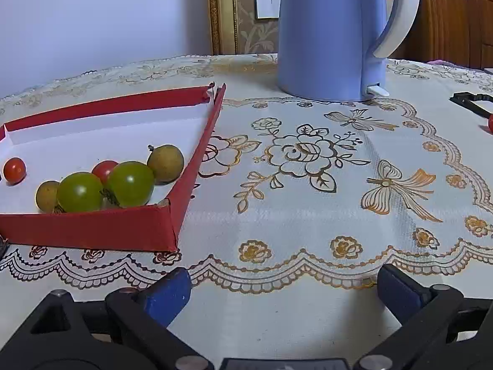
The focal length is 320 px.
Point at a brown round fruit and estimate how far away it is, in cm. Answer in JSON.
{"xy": [165, 161], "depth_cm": 21.3}
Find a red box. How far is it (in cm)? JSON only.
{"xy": [151, 226], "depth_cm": 15.9}
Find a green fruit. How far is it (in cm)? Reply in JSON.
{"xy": [79, 192], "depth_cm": 18.1}
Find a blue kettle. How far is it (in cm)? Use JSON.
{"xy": [335, 35], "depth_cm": 31.7}
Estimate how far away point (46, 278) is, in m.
0.150
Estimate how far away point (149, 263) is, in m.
0.167
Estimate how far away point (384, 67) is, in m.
0.349
